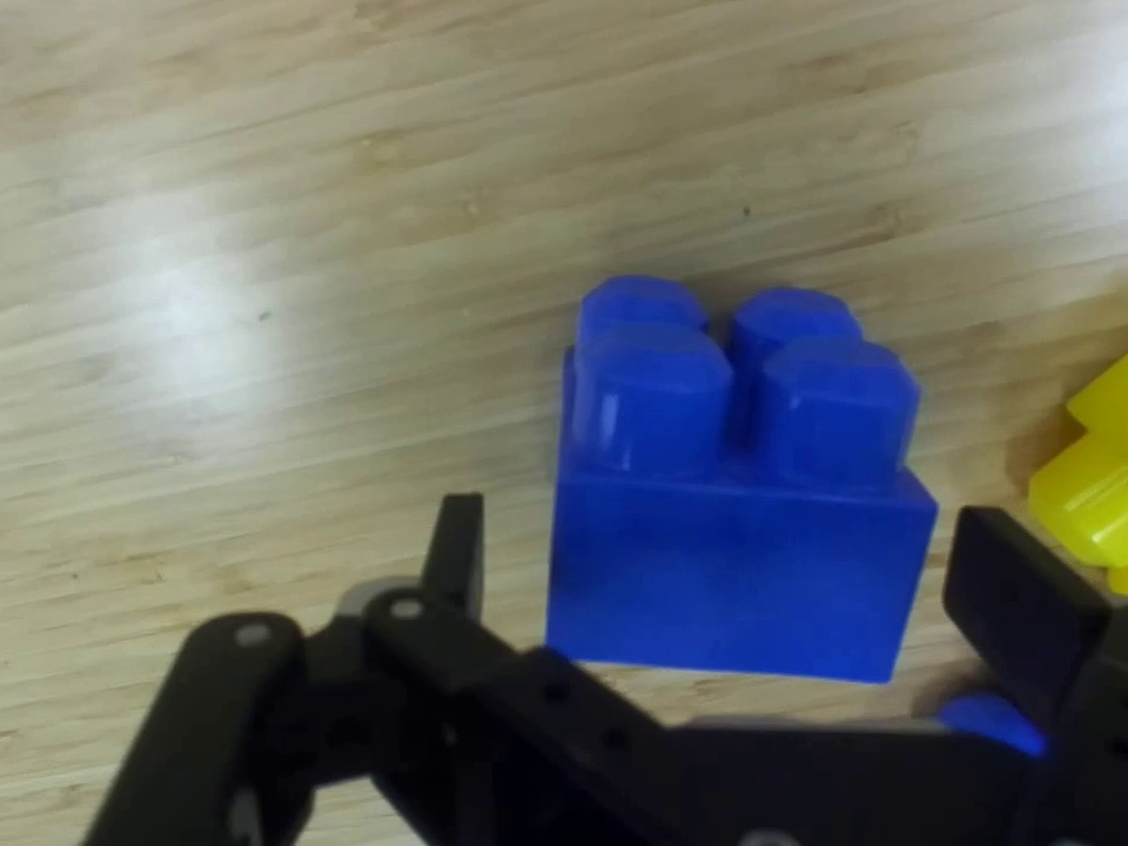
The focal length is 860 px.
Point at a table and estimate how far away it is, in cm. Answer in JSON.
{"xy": [168, 154], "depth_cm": 18.0}
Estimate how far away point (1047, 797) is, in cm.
7.6
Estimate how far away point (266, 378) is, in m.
0.20
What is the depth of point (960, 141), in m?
0.17
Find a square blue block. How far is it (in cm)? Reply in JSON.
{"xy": [739, 577], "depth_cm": 14.6}
